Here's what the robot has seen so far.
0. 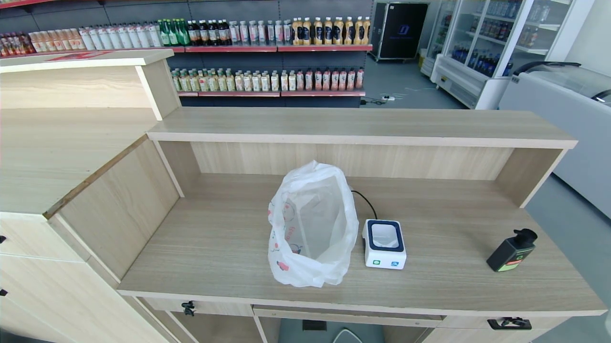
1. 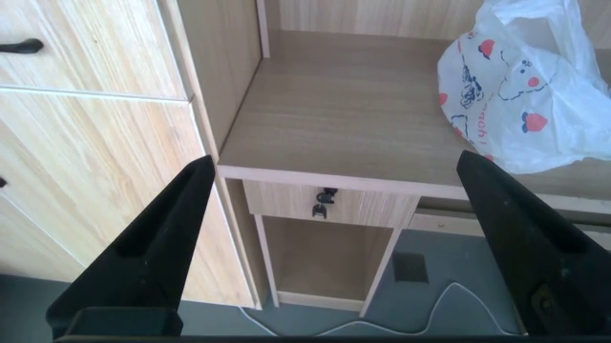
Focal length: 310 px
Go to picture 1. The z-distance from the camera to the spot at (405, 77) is sixty-two centimetres.
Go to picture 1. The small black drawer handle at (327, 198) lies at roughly forty-nine centimetres from the camera.
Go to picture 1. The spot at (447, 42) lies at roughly seventy-one centimetres from the camera.
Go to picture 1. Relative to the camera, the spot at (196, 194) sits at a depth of eleven centimetres.
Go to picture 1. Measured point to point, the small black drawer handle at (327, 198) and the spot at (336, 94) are twenty-one centimetres apart.
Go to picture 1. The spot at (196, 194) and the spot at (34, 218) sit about seventy-one centimetres from each other.
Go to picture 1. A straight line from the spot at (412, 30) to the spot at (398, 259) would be seventy-one centimetres long.
